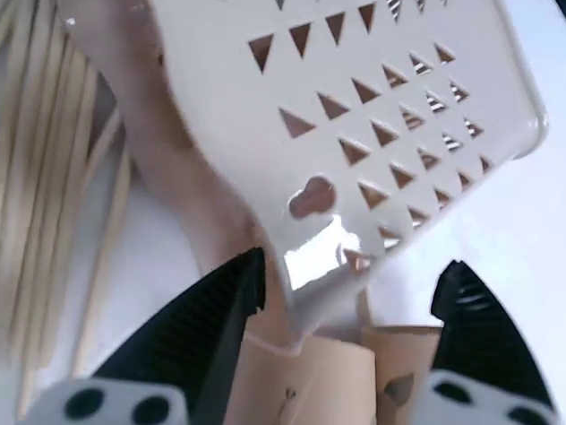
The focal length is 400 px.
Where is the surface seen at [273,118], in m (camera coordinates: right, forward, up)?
(-0.003, 0.135, 0.031)

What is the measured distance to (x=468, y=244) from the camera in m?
0.257

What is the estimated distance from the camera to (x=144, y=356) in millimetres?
88

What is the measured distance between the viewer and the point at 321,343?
145mm

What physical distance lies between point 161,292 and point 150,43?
112 millimetres

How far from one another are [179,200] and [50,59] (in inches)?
2.96

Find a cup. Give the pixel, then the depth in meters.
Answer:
[311, 383], 0.141 meters

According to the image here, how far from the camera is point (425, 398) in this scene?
74 millimetres

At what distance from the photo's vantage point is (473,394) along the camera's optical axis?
75 millimetres

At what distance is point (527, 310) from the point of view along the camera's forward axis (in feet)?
0.883

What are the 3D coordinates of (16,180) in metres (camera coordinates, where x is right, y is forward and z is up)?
(-0.099, 0.153, 0.012)

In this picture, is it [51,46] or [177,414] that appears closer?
[177,414]

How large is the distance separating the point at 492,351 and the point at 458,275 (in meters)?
0.031

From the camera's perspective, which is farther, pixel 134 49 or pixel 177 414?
pixel 134 49

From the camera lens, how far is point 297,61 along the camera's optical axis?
0.141m

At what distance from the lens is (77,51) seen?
0.560 ft

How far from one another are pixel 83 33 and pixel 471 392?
0.189 meters

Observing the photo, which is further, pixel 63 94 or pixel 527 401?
pixel 63 94
